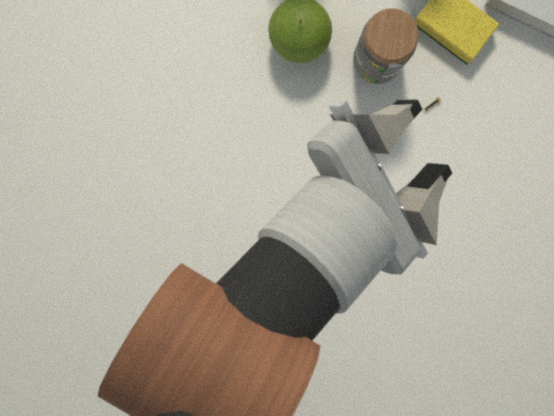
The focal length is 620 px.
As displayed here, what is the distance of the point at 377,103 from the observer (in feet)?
2.50

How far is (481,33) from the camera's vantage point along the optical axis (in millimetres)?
731

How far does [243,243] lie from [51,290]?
0.24 metres

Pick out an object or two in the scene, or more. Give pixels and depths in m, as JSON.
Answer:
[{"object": "sponge", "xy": [457, 26], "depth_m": 0.732}, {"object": "jar", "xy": [385, 45], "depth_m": 0.646}]

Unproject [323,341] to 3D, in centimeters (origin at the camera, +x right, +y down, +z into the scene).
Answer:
(5.8, 16.5, 76.6)

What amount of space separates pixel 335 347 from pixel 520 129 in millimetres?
356

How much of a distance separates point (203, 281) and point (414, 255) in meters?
0.14

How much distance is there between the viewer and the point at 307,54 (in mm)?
713

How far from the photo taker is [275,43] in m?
0.71

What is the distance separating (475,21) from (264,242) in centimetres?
52.1

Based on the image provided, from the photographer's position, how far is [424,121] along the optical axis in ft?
2.50

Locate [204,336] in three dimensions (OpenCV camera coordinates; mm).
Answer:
(-34, 61, 296)

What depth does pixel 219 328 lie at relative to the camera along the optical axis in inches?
11.81

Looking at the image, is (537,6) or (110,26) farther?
(110,26)

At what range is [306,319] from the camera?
322mm

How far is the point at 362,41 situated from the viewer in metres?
0.67
